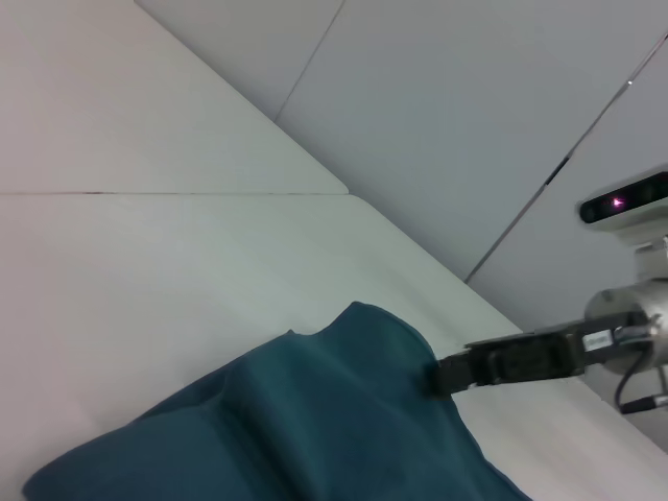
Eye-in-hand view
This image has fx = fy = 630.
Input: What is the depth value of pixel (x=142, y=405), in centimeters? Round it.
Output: about 34 cm
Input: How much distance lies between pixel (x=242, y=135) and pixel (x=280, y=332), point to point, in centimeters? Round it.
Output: about 41 cm
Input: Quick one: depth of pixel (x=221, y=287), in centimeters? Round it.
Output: about 49 cm
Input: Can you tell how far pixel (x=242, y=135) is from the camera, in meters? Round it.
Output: about 0.83 m
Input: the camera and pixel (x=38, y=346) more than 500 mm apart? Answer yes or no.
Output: no
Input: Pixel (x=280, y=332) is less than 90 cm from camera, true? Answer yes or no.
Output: yes
